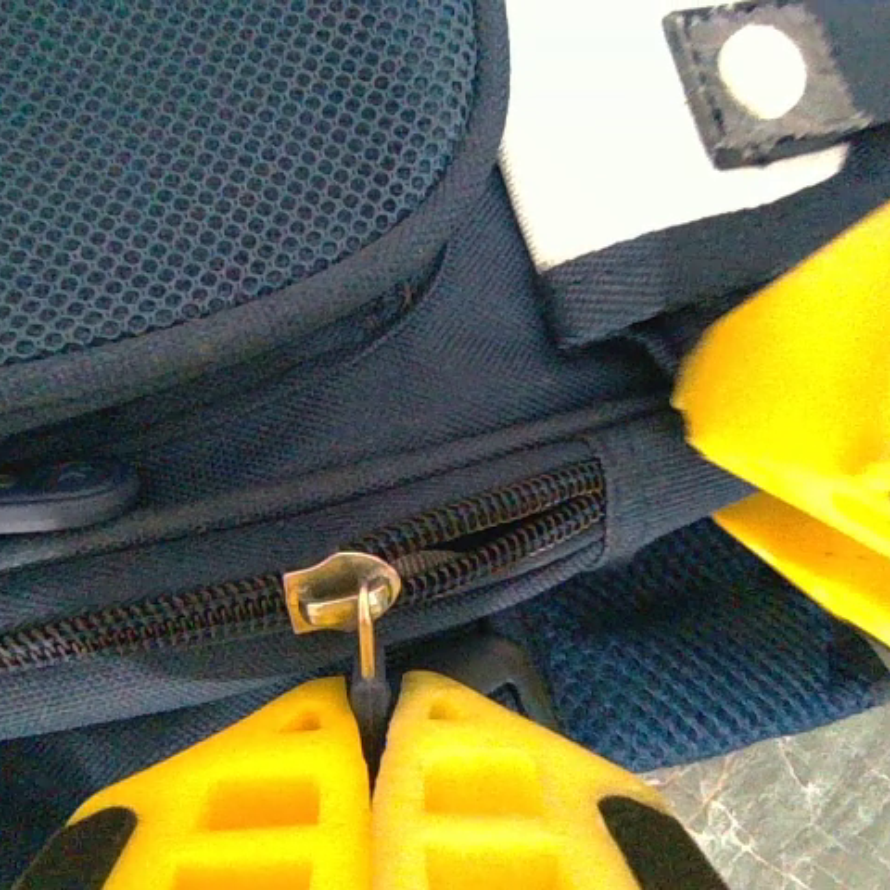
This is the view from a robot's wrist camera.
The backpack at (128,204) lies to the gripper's left.
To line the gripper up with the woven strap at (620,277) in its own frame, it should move 36 millimetres right and 47 millimetres up.
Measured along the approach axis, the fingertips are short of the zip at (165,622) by 10 millimetres.
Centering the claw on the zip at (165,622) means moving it 30 millimetres left and 7 millimetres up.
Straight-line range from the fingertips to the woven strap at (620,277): 73 millimetres.
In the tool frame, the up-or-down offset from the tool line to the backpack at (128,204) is 59 millimetres up.
